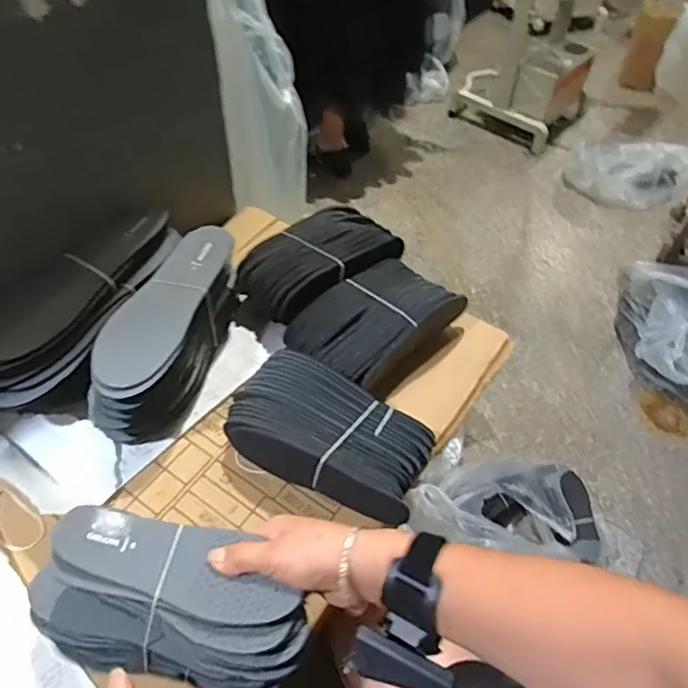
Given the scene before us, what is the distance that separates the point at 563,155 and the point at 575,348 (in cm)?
96.0

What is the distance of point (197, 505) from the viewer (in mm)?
557

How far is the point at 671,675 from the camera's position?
272 millimetres

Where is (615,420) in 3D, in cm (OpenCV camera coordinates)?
(65.6, 18.3, 136.3)

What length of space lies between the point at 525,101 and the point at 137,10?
75.79 inches

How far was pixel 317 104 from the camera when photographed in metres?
1.833

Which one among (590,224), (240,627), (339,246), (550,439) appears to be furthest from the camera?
(590,224)

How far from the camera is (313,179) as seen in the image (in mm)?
1950

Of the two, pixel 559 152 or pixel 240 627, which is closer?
pixel 240 627

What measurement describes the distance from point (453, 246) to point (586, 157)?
0.708 m

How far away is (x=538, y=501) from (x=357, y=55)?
4.525 ft

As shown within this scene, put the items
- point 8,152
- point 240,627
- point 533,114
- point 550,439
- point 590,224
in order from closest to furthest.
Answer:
point 240,627, point 8,152, point 550,439, point 590,224, point 533,114

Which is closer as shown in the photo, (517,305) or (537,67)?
(517,305)

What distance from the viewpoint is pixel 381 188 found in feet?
6.391

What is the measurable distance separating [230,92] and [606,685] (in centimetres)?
83.3

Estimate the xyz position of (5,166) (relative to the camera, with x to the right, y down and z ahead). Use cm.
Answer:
(-32.5, -17.1, 54.3)

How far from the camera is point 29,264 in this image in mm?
593

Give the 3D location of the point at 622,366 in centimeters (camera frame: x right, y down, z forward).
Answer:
(72.1, 5.9, 146.4)

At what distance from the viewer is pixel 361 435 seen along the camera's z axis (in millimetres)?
540

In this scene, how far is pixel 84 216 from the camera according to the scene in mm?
608

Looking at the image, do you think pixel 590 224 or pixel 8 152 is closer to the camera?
pixel 8 152

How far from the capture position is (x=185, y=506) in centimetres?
55.6

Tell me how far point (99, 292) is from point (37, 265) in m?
0.067
